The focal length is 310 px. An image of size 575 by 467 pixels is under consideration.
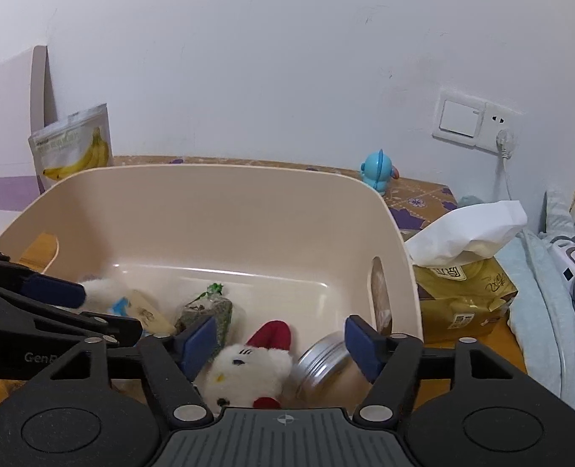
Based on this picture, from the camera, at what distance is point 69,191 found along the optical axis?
25.5 centimetres

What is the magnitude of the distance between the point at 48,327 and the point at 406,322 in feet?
0.546

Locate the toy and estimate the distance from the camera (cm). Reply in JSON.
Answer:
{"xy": [252, 367], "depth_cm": 18.7}

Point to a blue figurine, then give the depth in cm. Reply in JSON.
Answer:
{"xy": [379, 171], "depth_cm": 44.5}

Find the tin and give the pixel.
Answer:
(324, 363)

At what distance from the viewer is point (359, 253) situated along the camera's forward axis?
0.855 feet

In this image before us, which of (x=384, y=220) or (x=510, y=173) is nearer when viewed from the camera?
(x=384, y=220)

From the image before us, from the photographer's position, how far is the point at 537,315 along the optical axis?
0.269 meters

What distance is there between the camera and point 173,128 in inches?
21.57

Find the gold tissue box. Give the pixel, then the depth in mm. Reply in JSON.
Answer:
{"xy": [462, 289], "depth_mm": 238}

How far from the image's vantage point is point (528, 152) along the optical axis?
46.1cm

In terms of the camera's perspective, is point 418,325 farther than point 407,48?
No

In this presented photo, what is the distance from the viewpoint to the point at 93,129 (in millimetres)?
369

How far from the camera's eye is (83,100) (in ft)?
1.718

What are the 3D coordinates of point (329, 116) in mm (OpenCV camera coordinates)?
(70, -197, 503)

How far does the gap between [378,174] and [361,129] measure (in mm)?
108

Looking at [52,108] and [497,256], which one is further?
[52,108]

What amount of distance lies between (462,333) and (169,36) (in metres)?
0.599

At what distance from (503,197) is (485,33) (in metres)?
0.322

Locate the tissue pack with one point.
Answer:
[135,311]

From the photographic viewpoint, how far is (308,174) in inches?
10.21

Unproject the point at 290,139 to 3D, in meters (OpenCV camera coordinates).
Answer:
(0.006, -0.164, 0.535)
